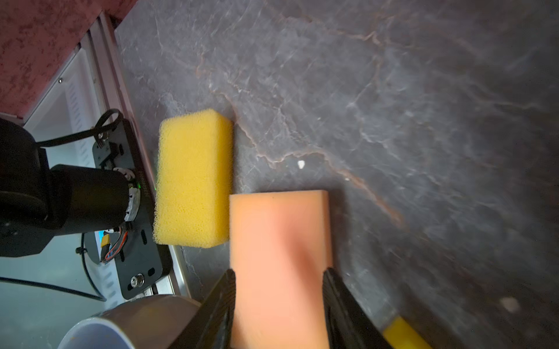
- What's the depth of the spot at column 73, row 214 in this frame? (Unit: inches) Roughly is fine. Reply in plain English.
- Roughly 7 inches from the viewpoint.
- For this photo, is the spot at column 246, row 125 or the spot at column 90, row 33 closer to the camera? Reply in plain English.
- It looks like the spot at column 246, row 125 is nearer.
- What depth would a depth sensor at the camera report for the spot at column 364, row 299? (Unit: inches) Roughly is fine. Reply in plain English.
- Estimated at 5 inches.
- Camera-to-spot at column 344, row 37 range? (Unit: inches) Roughly is fine. Reply in plain English.
- The camera is 6 inches from the spot at column 344, row 37.
- From this vantage point, how far off is the spot at column 361, row 29? (Unit: inches) Roughly is fine. Reply in plain English.
- Estimated at 6 inches.
- From the camera's point of view, is the spot at column 279, row 246 more than 10 inches away? Reply YES or NO.
- NO.
- What's the length of the vector from the spot at column 90, row 33 to the spot at column 246, row 125? (Unit: inches) Roughly is fine. Reply in plain English.
- About 14 inches.
